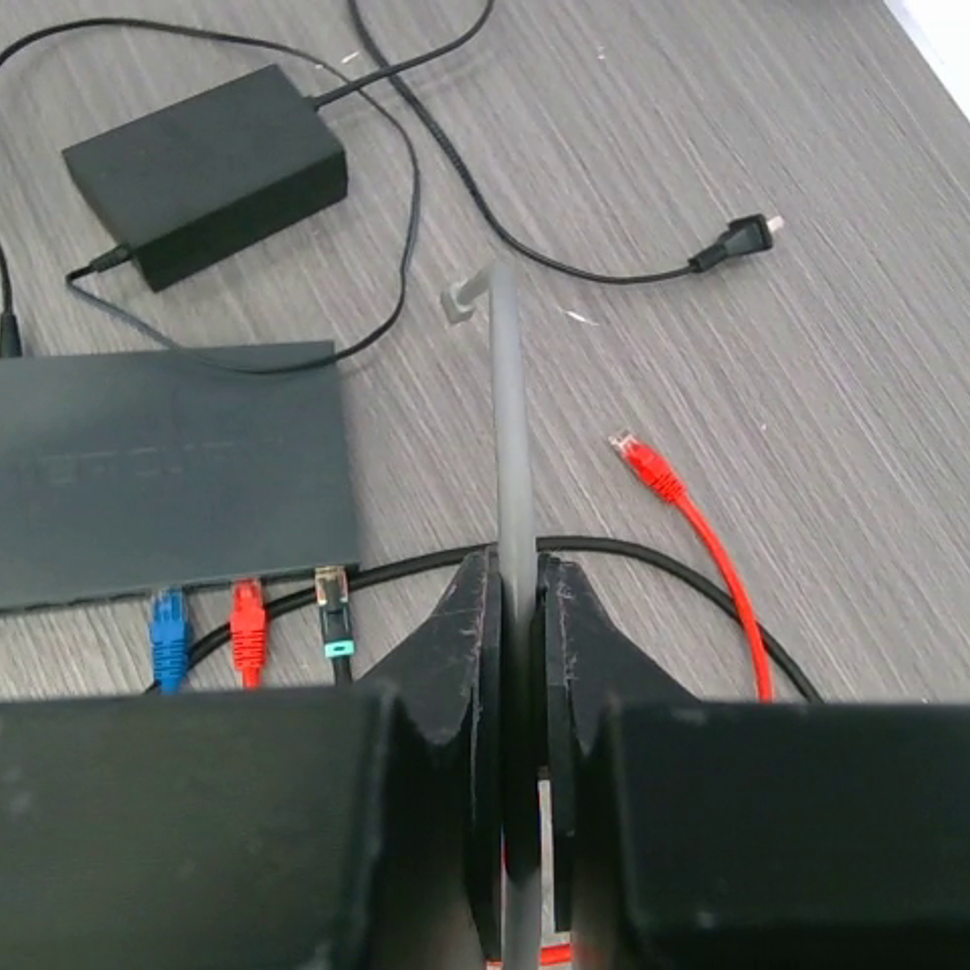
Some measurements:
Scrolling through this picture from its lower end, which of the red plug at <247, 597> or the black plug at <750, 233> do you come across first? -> the red plug
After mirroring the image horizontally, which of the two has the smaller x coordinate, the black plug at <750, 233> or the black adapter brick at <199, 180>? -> the black plug
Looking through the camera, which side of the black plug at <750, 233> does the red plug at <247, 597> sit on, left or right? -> left
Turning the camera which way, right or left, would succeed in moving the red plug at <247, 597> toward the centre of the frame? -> left
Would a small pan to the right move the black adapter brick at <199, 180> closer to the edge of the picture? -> yes
